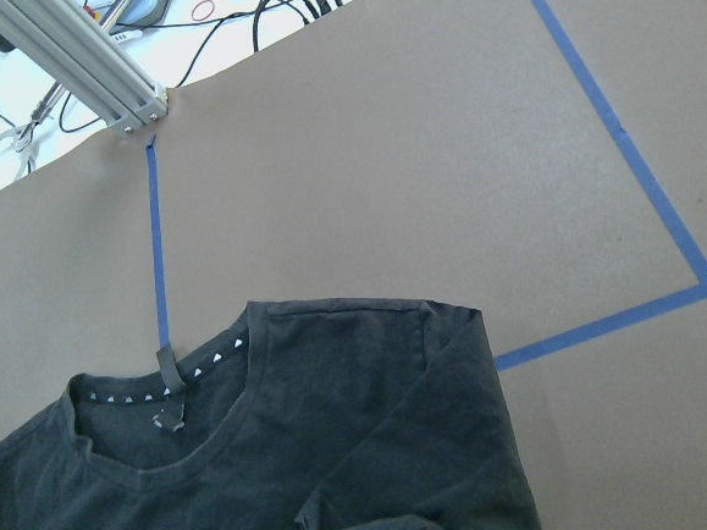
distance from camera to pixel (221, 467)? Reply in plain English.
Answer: From where the picture was taken, pixel (221, 467) is about 40.2 centimeters away.
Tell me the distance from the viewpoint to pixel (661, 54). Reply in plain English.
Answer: The distance from the camera to pixel (661, 54) comes out to 42.1 centimeters.
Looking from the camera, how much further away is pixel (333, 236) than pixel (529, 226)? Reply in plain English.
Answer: Taking pixel (529, 226) as the reference, pixel (333, 236) is farther away by 6.3 centimeters.
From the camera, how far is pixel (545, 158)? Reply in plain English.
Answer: From where the picture was taken, pixel (545, 158) is about 42.2 centimeters away.
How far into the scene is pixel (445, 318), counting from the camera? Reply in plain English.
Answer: In camera coordinates, pixel (445, 318) has a depth of 39.7 centimeters.
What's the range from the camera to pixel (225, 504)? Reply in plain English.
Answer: From the lens, pixel (225, 504) is about 39.0 centimeters away.
